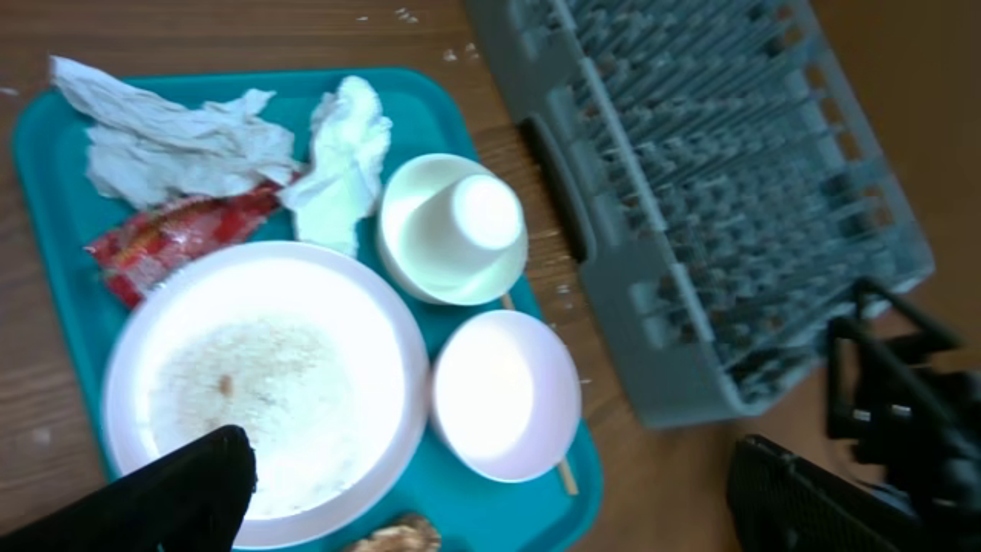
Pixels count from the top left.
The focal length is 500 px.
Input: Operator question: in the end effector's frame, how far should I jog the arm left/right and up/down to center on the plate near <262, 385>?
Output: Left: 14.3 cm, then down: 12.6 cm
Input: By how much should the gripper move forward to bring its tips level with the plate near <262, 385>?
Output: 17.8 cm
